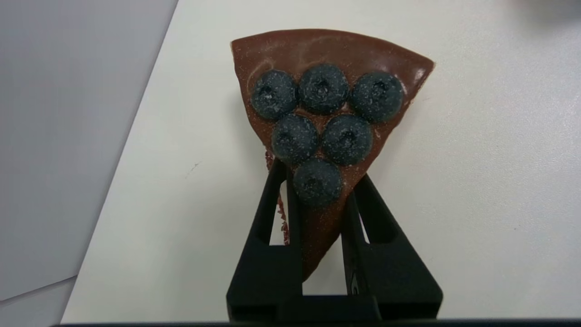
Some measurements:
(1) Based on this photo, what's the distance between pixel [433, 294] and pixel [342, 242] (centimetres)?
Solution: about 4.4 cm
(2) Which would the camera see as farther away: pixel [170, 141] or the cake slice @ [327, 81]? (Use "NOT_FOUND" if it's out of view.)
Solution: pixel [170, 141]
(3) which is nearer, pixel [326, 163] or pixel [386, 17]
Solution: pixel [326, 163]
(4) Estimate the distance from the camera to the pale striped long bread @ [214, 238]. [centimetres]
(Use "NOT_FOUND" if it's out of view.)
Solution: NOT_FOUND
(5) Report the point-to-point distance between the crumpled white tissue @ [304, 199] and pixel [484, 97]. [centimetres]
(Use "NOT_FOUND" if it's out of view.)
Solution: NOT_FOUND
